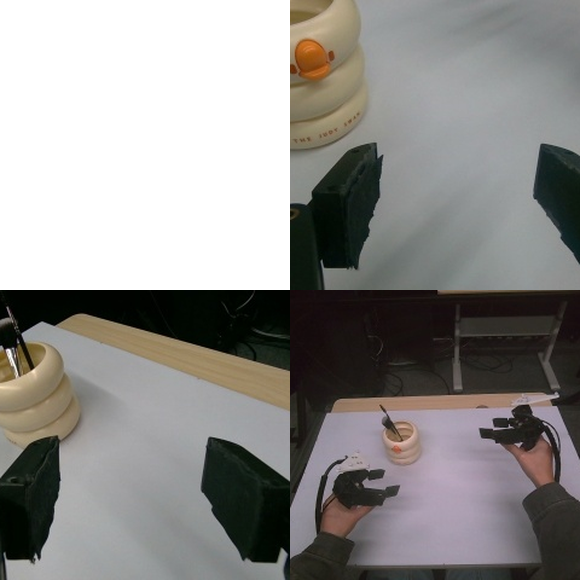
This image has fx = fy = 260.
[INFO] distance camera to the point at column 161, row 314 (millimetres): 1416
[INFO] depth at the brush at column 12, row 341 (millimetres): 282
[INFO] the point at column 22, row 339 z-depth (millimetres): 288
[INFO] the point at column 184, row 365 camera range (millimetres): 433
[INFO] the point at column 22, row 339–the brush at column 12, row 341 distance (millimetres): 11
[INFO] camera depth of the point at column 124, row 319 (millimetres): 1435
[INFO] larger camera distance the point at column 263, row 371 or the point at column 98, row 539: point at column 263, row 371
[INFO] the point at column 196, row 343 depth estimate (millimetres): 1459
